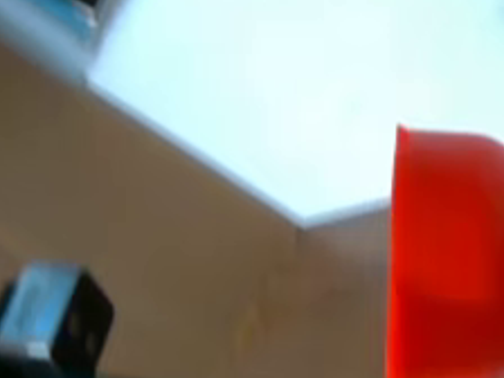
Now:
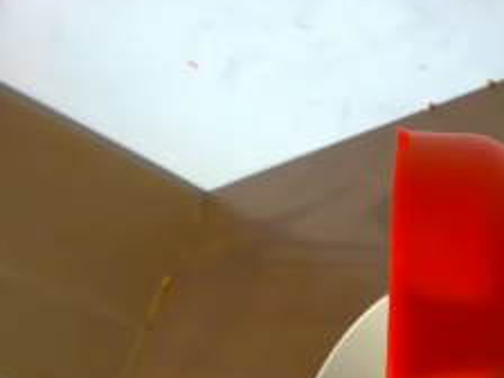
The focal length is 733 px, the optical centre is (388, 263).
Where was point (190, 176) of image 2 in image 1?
[286, 211]
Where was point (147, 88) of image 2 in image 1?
[258, 119]
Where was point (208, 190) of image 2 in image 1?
[303, 227]
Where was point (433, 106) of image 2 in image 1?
out of view
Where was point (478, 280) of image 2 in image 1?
moved
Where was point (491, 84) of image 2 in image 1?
out of view
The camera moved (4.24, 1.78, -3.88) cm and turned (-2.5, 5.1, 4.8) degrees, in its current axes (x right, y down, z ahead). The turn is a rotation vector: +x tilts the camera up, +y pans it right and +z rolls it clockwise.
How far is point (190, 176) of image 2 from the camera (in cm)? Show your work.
Same point in image 1: (286, 211)
Lens distortion: small
With the camera's turn undone = (286, 211) rotated by (2.5, -5.1, -4.8) degrees = (213, 189)
Parallax in x = 213 - 190 = 23 px
Pixels from centre = 213 - 388 = -175 px
Depth = (focal length * move right - pixels from centre * move ahead) / parallax = (733 * 4.24 - (-175) * (-3.88)) / 23 = (3107.92 - 679) / 23 = 2428.92 / 23 = 105.6 cm
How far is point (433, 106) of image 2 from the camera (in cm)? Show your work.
Same point in image 1: out of view, so can't triangulate
Depth by eye: about 65.4 cm
